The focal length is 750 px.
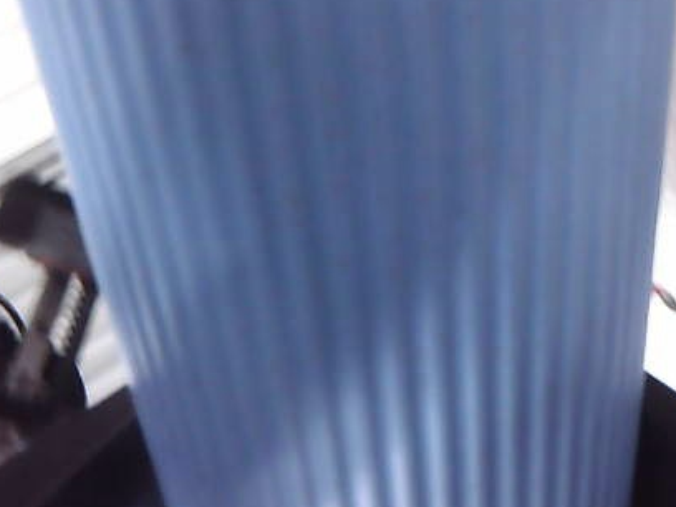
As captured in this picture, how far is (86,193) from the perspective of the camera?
7.9cm

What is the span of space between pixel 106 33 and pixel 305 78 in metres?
0.018

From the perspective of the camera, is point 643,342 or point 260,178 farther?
point 643,342

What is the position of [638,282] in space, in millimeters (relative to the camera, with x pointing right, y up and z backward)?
(33, -3, -80)

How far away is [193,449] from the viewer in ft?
0.276

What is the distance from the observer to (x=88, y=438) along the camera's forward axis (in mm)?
97

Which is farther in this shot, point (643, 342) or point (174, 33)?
point (643, 342)

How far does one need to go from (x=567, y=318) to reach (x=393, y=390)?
0.019 m

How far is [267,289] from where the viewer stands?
70 millimetres

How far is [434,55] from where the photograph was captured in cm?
5.9

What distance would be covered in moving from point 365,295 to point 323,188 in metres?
0.011

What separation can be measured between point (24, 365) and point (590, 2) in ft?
0.946

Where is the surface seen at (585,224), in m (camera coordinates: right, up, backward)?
(0.024, 0.003, -0.071)

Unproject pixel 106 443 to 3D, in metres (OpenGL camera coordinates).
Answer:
(-0.028, -0.023, -0.096)

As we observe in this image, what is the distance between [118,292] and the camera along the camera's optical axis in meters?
0.082

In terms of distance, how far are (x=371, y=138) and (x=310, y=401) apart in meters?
0.027

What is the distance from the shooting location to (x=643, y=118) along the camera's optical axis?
7.1 cm

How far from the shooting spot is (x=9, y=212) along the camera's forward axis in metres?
0.295

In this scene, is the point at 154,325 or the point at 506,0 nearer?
the point at 506,0

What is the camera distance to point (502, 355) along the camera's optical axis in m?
0.072
